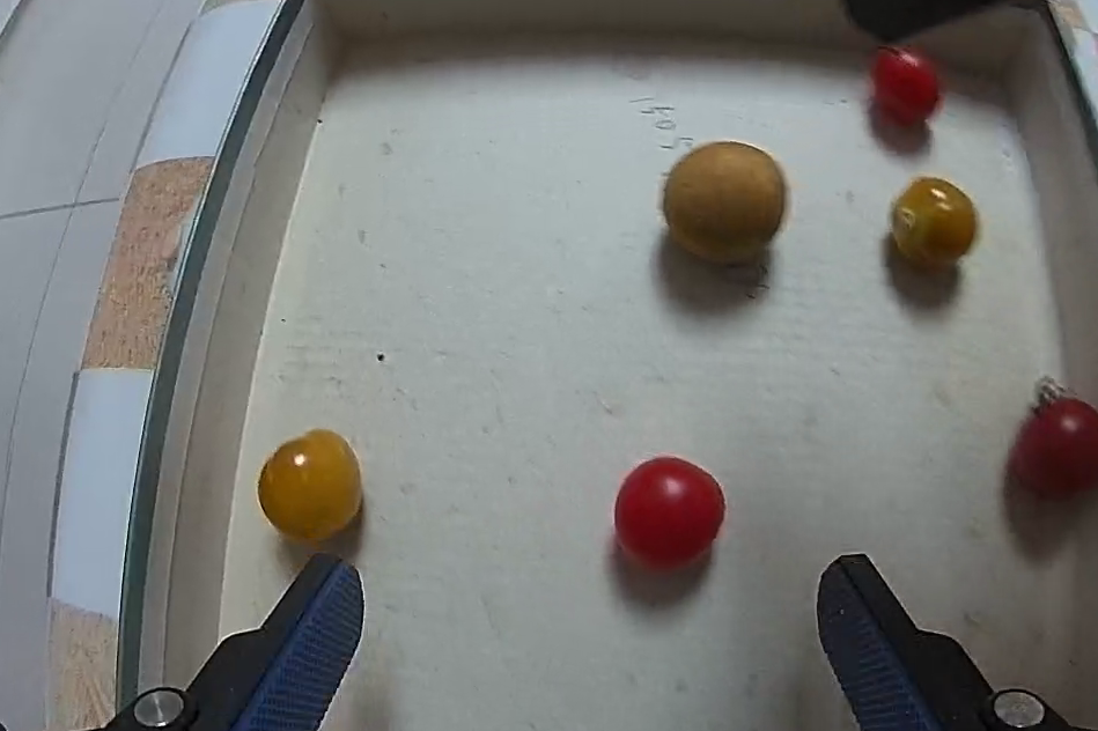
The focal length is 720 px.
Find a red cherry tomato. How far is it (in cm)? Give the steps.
Location: (669, 509)
Opposite edges: (642, 563), (691, 465)
Size in the image = sqrt((691 - 642)^2 + (563 - 465)^2) = 110 px
Actual size: about 2.1 cm
Distance = focal length * actual size / size in the image = 720 * 2.1 / 110 = 13.7 cm
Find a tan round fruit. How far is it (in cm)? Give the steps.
Location: (727, 196)
Opposite edges: (662, 202), (786, 202)
Size in the image = 786 - 662 = 124 px
Actual size: about 2.6 cm
Distance = focal length * actual size / size in the image = 720 * 2.6 / 124 = 15.1 cm
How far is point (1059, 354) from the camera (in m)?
0.150
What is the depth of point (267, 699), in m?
0.078
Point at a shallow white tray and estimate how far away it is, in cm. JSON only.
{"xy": [430, 264], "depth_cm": 16.6}
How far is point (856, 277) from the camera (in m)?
0.158
